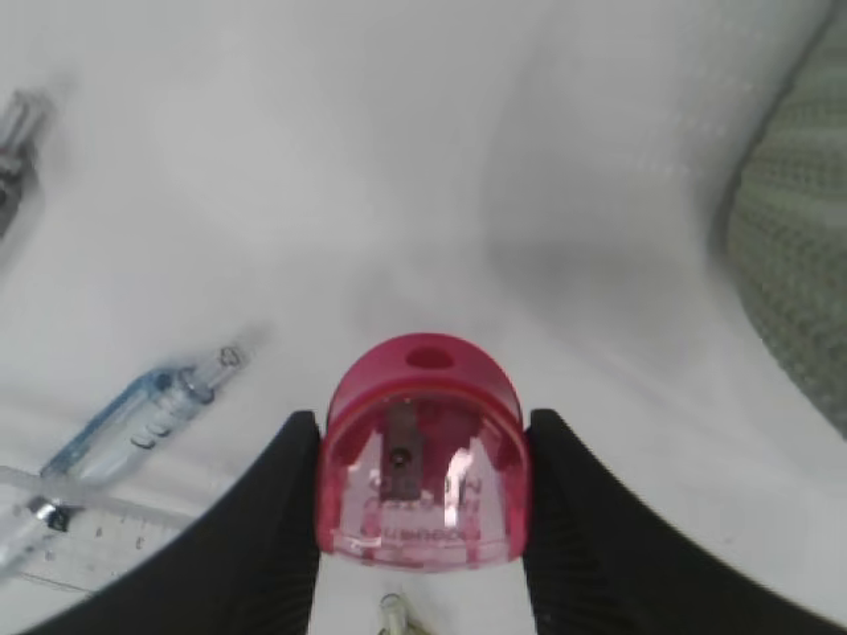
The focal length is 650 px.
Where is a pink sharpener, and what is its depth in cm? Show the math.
Position in the image: (424, 458)
Edge pixels: (420, 569), (434, 334)
Size in pixels = √((434 − 420)² + (569 − 334)²) = 235 px
Actual size ≈ 3.8 cm
Depth = focal length × actual size / size in pixels = 650 × 3.8 / 235 = 10.5 cm
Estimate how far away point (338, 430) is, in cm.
10.1
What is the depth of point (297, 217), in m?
0.151
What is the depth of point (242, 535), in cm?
7.8
